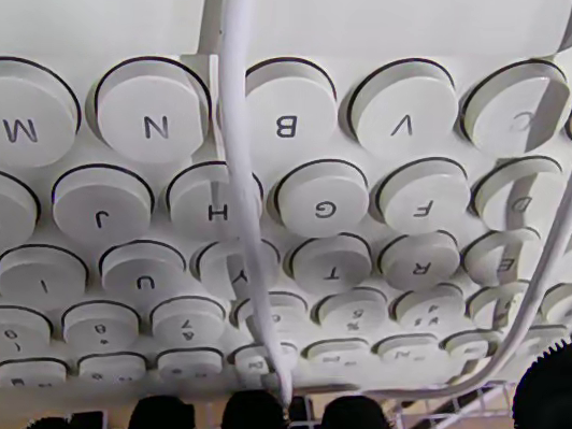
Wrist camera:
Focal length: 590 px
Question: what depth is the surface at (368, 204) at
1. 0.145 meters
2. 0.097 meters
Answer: 2

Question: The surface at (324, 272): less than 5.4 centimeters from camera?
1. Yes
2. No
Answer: 2

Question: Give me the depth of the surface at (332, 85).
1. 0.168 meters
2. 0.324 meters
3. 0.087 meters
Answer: 3

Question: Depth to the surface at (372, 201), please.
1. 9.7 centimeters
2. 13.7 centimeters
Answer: 1

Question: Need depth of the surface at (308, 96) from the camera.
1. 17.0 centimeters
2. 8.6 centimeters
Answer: 2

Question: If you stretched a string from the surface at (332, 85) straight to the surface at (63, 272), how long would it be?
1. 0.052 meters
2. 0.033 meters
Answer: 1

